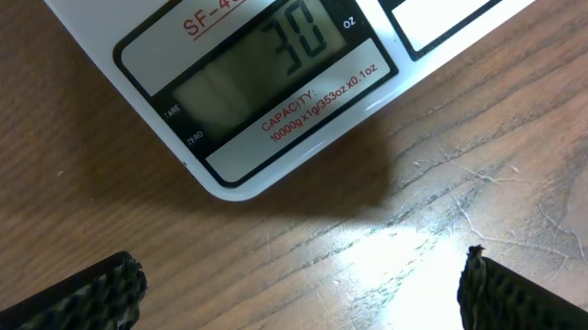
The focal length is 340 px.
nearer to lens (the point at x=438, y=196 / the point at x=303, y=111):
The point at x=303, y=111.
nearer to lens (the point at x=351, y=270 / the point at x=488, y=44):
The point at x=488, y=44.
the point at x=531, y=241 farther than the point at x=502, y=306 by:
5.2 cm.
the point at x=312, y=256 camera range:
13.5 cm.
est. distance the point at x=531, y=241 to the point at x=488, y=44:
7.9 cm.
